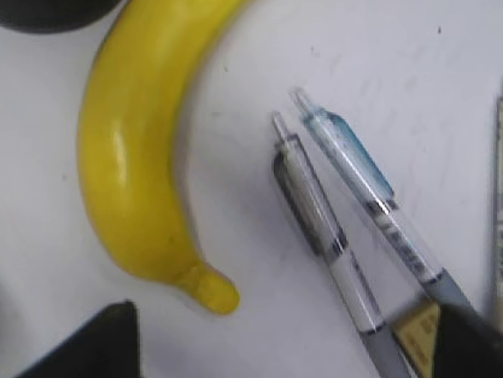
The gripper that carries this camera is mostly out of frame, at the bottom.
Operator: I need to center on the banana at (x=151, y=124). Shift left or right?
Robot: Left.
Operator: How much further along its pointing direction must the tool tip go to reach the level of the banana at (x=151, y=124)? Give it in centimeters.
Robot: Around 10.5 cm.
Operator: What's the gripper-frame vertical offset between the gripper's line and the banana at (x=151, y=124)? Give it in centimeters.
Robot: Up by 2.1 cm.
